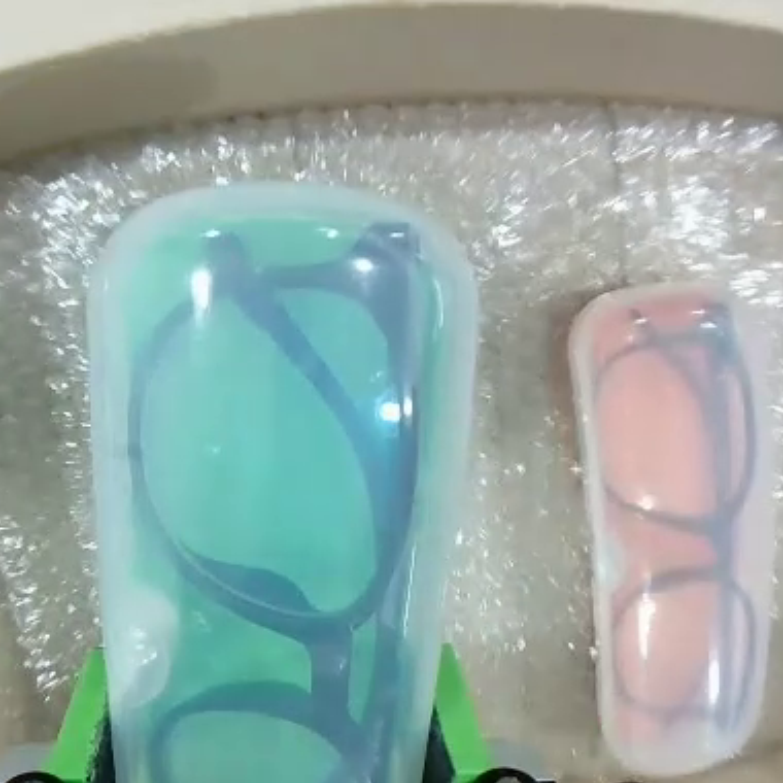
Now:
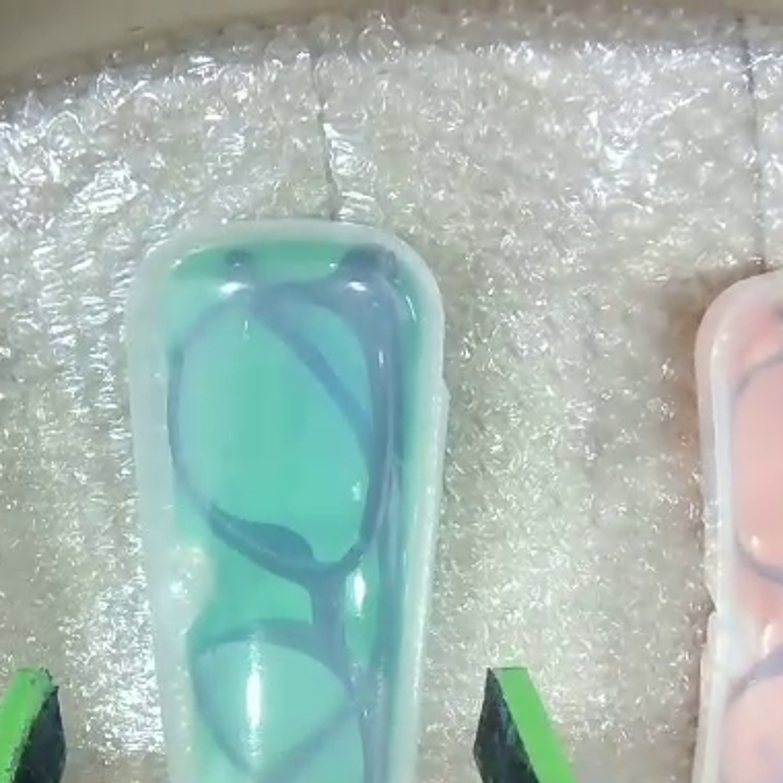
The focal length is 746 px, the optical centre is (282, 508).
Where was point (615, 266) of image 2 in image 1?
[509, 289]
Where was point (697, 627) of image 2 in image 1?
[587, 561]
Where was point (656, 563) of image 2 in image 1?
[548, 510]
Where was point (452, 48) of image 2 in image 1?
[393, 136]
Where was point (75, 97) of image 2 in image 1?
[122, 162]
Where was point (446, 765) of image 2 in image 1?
hidden
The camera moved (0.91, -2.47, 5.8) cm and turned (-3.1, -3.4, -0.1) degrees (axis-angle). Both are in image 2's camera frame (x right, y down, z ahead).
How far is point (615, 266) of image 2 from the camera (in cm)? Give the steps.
In image 1: (509, 289)
Lens distortion: too large to triangulate
Depth by eye: about 14.3 cm
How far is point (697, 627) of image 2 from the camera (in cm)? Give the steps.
In image 1: (587, 561)
Lens distortion: too large to triangulate
Depth by eye: about 17.1 cm
